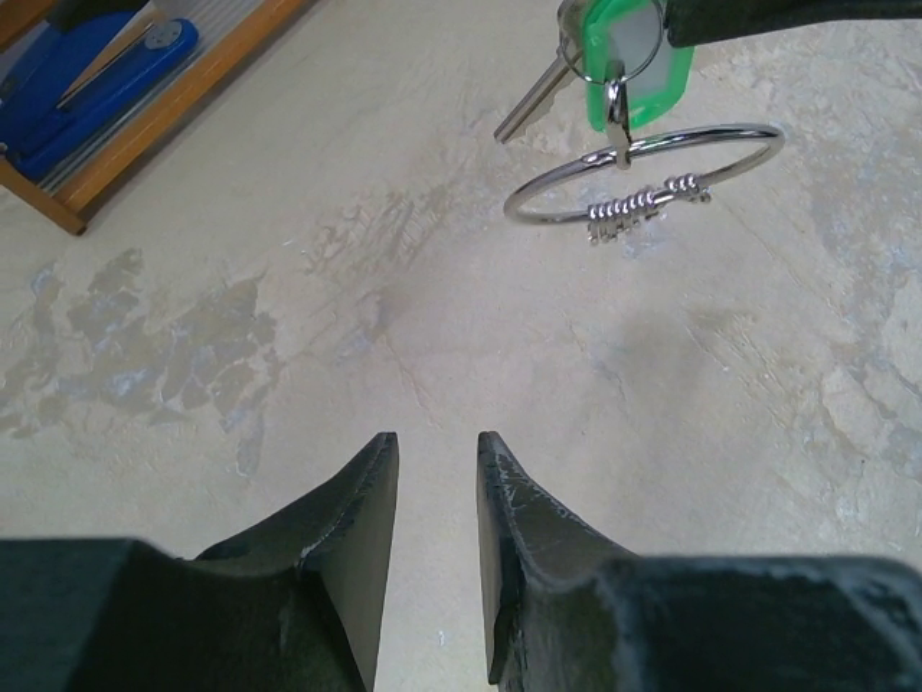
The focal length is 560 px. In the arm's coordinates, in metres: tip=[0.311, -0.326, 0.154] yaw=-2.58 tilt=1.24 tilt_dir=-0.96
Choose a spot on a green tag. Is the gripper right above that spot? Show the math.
Green tag: pixel (620, 28)
Spot straight below the gripper: (484, 512)
Gap right in the picture ≈ 0.044 m
Gap up in the picture ≈ 0.055 m
Picture right, in the arm's axes = (cos(yaw), sin(yaw)) = (cos(-2.58), sin(-2.58)) = (-0.846, -0.533)
Picture up, in the arm's axes = (-sin(yaw), cos(yaw)) = (0.533, -0.846)
Move = gap right · picture right + gap up · picture up = 0.044 · (-0.846, -0.533) + 0.055 · (0.533, -0.846) = (-0.008, -0.070) m
Target = tip + move = (0.311, -0.326) + (-0.008, -0.070) = (0.303, -0.396) m
Length of the move = √((-0.008)² + (-0.070)²) = 0.070 m
Lined up (within 0.02 m)? 0.070 ≥ 0.02, so no
